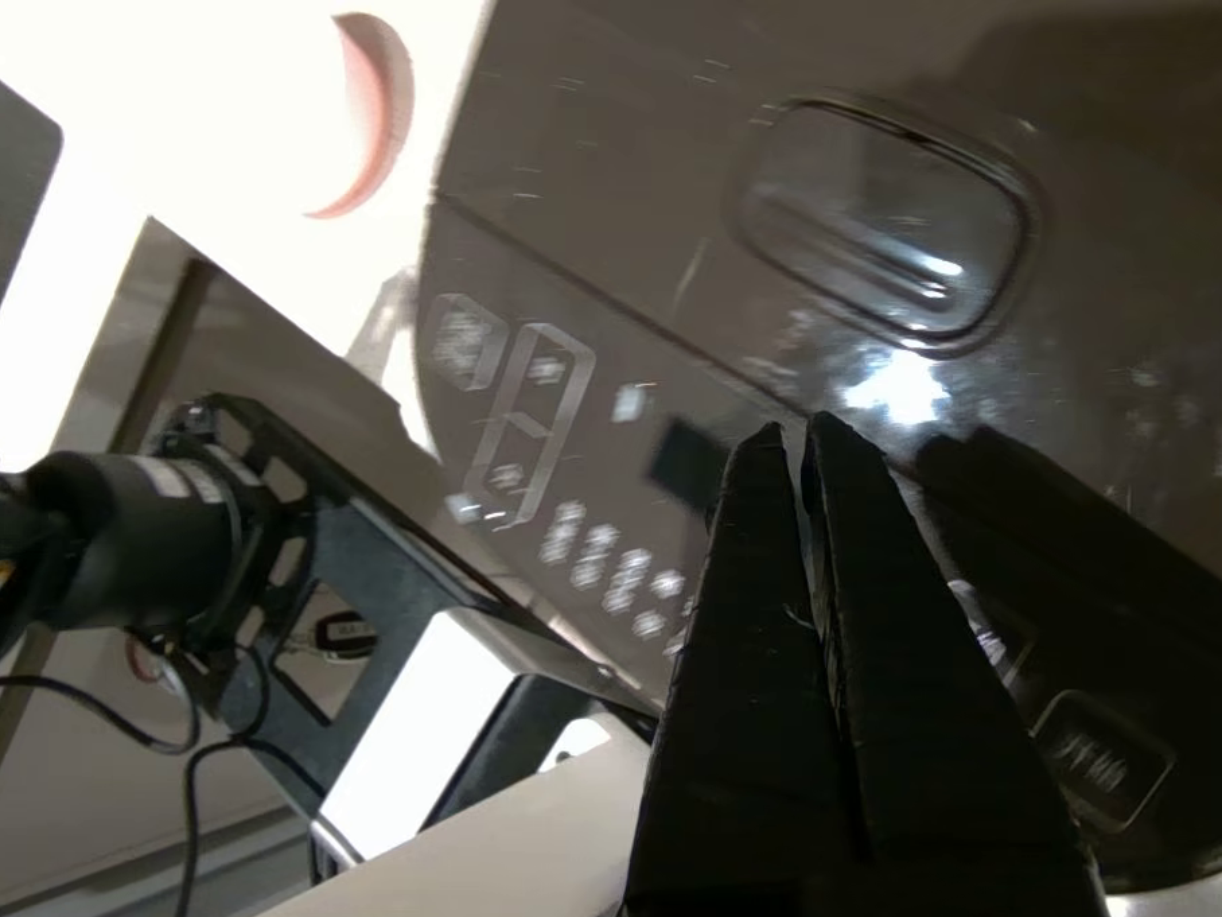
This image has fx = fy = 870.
Input: Does the oblong release button fit in 5 cm of space side to side?
[1] Yes
[2] No
Output: 1
Input: What's the camera depth reading for the oblong release button?
[1] 27 cm
[2] 17 cm
Output: 2
